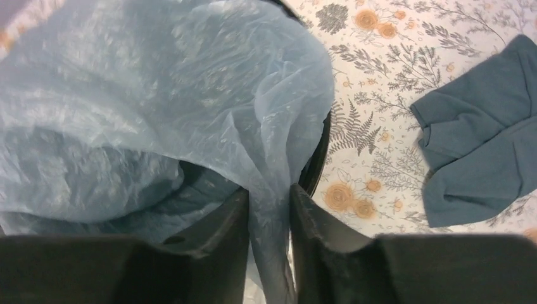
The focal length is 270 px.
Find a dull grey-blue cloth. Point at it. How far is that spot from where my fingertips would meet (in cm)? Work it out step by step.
Where the fingertips would meet: pixel (269, 188), depth ≈ 14.9 cm
Dull grey-blue cloth: pixel (474, 114), depth ≈ 39.1 cm
Ahead = object depth − fingertip depth = 39.1 − 14.9 = 24.2 cm
Right of the fingertips ≈ 29.5 cm
Down from the fingertips ≈ -7.7 cm
Straight-line distance = √(ahead² + right² + down²) = √(24.2² + 29.5² + (-7.7)²) = 38.9 cm
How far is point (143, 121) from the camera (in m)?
0.149
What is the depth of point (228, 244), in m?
0.080
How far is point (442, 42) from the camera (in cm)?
45.7
